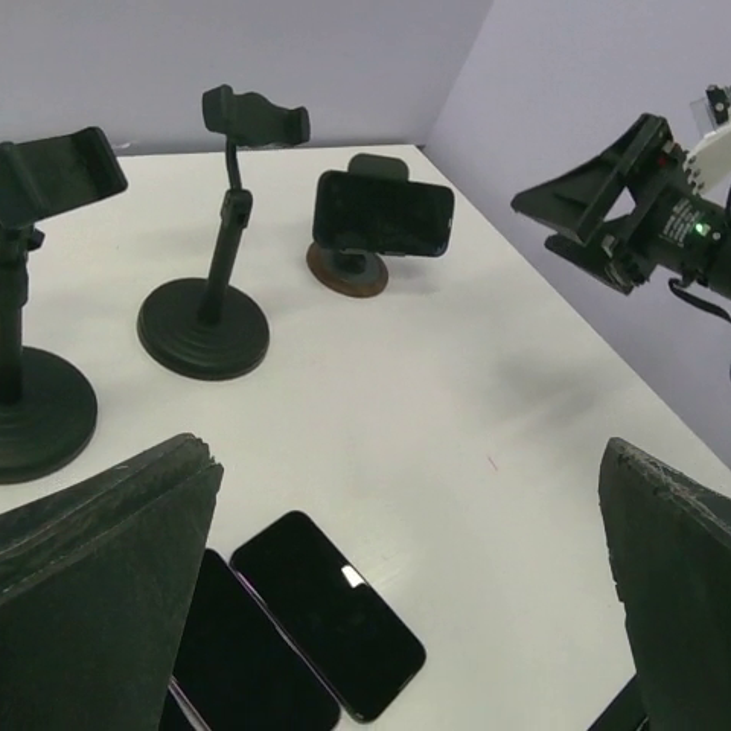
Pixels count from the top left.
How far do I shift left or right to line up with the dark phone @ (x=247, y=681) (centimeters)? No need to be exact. Approximately 11 centimeters to the left.
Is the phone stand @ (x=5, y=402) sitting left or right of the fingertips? For the phone stand @ (x=5, y=402), it's left.
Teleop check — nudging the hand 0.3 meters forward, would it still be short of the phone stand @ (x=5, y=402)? No.
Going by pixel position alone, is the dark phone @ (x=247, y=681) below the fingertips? Yes.
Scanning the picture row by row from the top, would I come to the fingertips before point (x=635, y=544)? Yes.
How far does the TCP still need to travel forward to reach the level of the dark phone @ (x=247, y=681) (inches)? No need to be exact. Around 1 inch to go.
